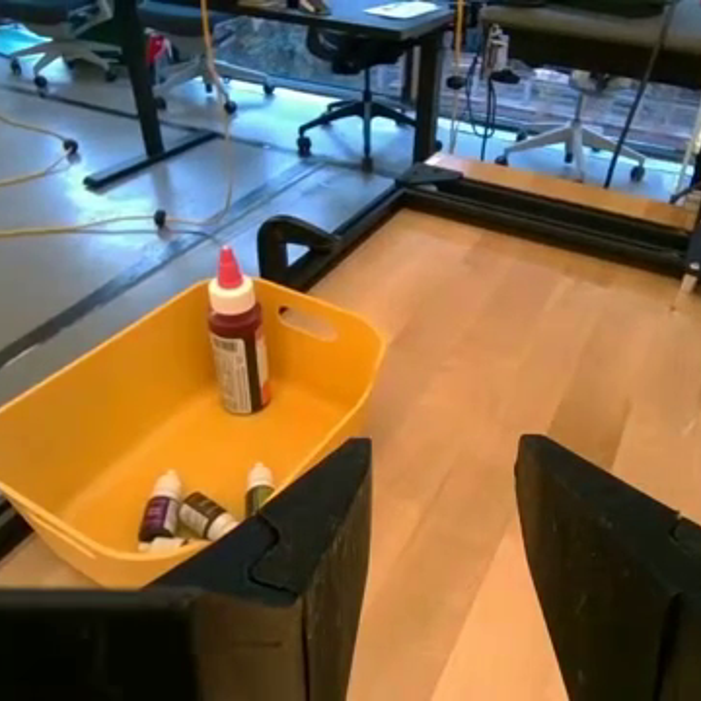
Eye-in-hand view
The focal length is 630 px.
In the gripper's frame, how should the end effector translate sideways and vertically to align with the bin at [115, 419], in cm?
18.2 cm to the left; 11.4 cm down

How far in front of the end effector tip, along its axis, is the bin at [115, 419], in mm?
254 mm

